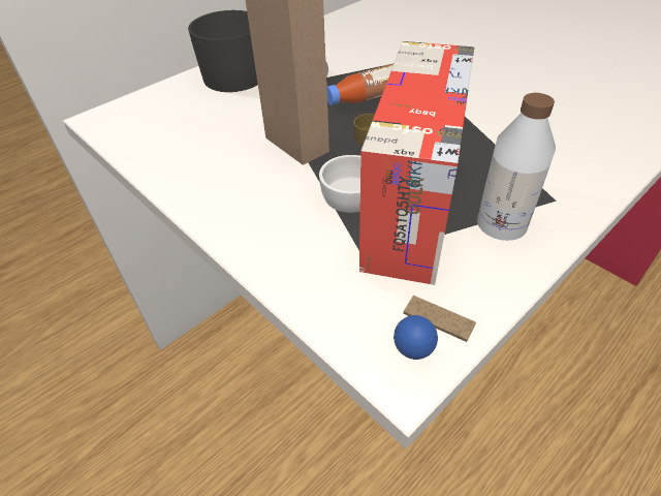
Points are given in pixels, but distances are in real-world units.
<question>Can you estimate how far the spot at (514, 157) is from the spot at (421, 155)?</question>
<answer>13.7 cm</answer>
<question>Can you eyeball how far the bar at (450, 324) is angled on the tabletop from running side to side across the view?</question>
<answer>31 deg</answer>
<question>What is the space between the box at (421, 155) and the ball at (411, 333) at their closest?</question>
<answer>6.7 cm</answer>
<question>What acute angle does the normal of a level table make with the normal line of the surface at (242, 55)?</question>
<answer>87 deg</answer>
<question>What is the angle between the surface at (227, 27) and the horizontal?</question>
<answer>87 deg</answer>
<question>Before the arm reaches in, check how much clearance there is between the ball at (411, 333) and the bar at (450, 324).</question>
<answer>1.7 cm</answer>
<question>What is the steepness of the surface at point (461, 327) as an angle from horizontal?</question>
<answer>0 deg</answer>
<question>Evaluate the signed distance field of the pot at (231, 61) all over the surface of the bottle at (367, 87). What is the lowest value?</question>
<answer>14.2 cm</answer>
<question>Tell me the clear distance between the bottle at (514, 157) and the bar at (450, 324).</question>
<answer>13.3 cm</answer>
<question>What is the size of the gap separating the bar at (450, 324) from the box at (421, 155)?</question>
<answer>2.2 cm</answer>
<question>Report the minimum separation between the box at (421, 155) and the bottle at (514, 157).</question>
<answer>3.9 cm</answer>
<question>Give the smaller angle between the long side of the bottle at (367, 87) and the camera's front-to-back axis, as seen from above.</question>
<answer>66 deg</answer>
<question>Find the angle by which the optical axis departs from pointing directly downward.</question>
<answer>44 deg</answer>
